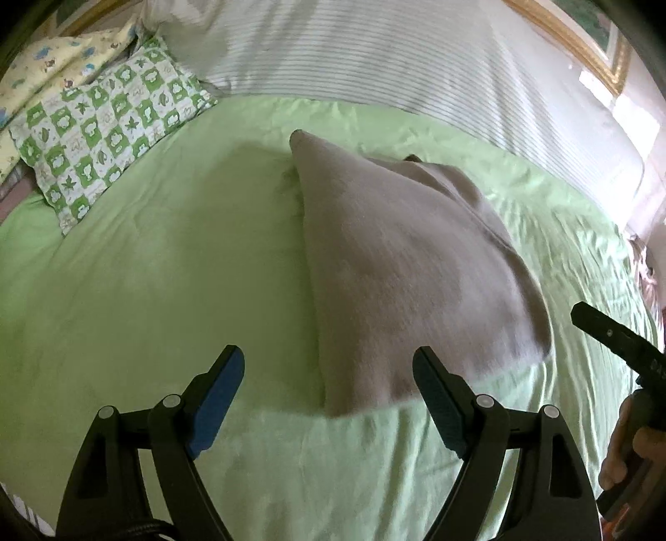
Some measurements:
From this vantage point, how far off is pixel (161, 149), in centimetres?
Its depth is about 29.6 cm.
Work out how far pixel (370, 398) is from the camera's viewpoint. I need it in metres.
Roughly 0.146 m from the viewpoint.
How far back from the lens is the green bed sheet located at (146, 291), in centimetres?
About 20.1 cm.
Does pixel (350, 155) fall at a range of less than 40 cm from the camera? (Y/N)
Y
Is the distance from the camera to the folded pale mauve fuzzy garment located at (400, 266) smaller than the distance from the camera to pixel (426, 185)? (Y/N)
Y
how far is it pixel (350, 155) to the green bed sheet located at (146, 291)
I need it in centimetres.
Estimated: 24.7 cm.
